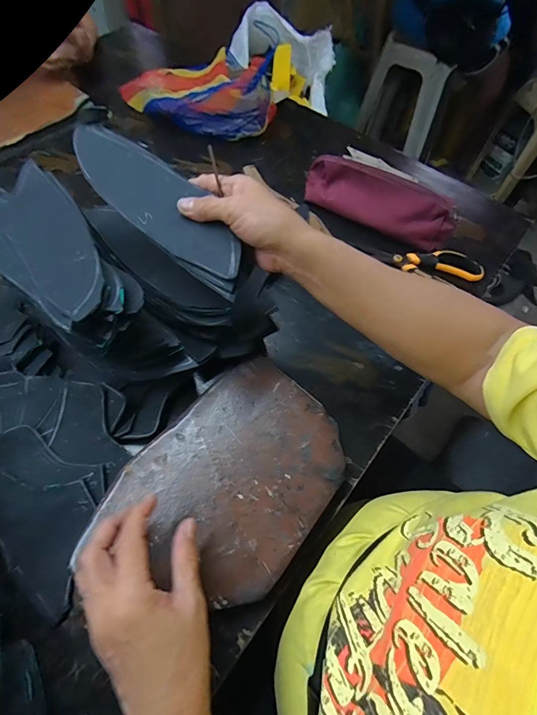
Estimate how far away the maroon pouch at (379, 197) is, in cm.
54.5
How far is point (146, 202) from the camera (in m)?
0.335
